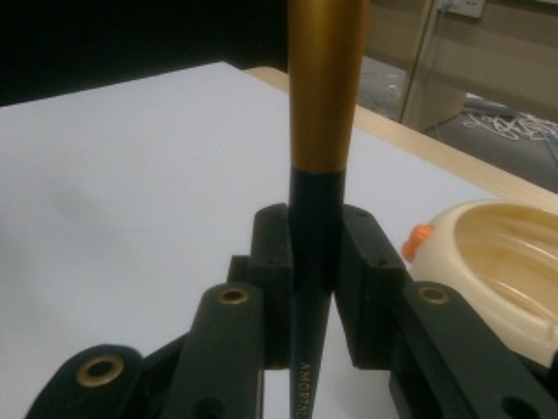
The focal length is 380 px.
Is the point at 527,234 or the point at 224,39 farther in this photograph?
the point at 224,39

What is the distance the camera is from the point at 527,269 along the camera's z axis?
0.211m

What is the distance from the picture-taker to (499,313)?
145 millimetres

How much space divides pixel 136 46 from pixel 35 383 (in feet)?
2.583

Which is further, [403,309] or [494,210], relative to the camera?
[494,210]

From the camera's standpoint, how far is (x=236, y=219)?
32.8 cm

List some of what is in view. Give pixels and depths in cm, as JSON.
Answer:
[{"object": "makeup brush", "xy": [323, 131], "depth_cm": 7.6}]

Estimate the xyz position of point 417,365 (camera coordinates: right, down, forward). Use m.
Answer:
(0.024, 0.027, 0.067)

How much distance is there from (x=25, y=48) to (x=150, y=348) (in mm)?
688

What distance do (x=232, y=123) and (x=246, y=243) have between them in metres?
0.216

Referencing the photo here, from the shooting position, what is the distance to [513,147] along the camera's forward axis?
184.3cm

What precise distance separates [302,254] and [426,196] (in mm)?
311

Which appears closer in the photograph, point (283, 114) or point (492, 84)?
point (283, 114)

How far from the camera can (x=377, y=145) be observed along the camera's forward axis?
447mm

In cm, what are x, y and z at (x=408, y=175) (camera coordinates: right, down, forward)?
(13.6, -3.6, 39.9)

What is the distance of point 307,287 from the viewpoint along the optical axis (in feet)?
0.313

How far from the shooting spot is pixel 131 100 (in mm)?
504

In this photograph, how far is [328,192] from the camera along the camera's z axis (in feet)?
0.277
